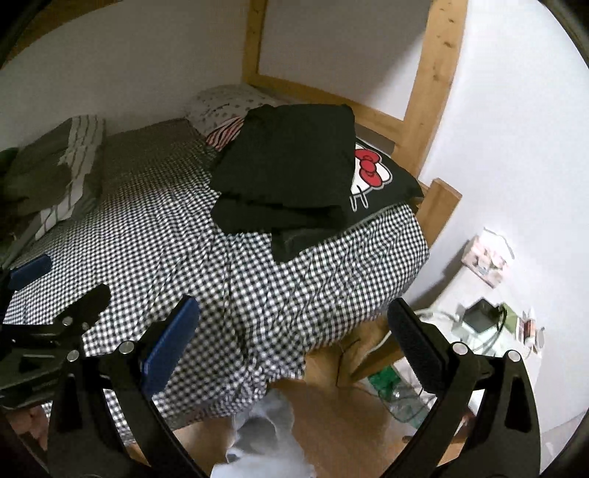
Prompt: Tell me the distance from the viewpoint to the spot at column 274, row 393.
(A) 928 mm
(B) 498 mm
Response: B

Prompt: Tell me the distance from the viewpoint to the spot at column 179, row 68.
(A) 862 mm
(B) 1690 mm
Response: A

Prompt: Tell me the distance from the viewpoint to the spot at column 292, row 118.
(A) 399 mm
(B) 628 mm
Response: A

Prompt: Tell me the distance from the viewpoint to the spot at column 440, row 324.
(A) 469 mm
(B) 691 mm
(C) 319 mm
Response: C

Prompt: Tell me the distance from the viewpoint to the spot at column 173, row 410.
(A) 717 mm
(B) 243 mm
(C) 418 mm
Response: B

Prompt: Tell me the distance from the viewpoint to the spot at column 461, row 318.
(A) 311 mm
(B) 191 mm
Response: A

